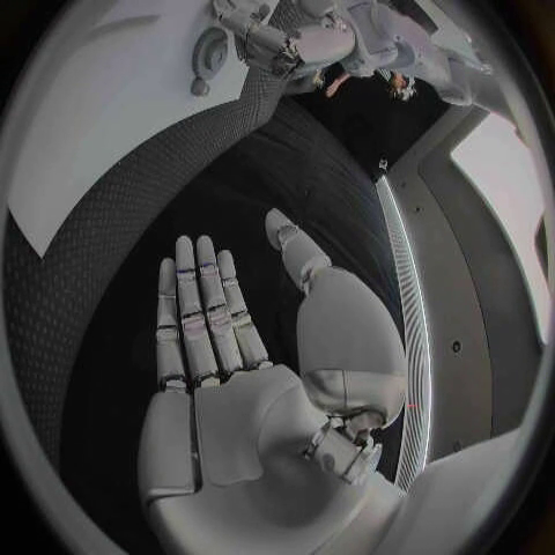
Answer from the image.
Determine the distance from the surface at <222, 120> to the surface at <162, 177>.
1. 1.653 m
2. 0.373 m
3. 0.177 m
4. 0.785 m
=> 3. 0.177 m
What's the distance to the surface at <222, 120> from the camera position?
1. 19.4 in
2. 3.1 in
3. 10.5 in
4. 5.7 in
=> 3. 10.5 in
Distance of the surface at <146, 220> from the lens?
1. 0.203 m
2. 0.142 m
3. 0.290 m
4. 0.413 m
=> 1. 0.203 m
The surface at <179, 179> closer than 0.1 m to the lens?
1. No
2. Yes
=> 1. No
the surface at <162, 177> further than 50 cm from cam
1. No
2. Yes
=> 1. No
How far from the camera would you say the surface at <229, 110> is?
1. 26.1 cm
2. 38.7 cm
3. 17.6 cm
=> 1. 26.1 cm
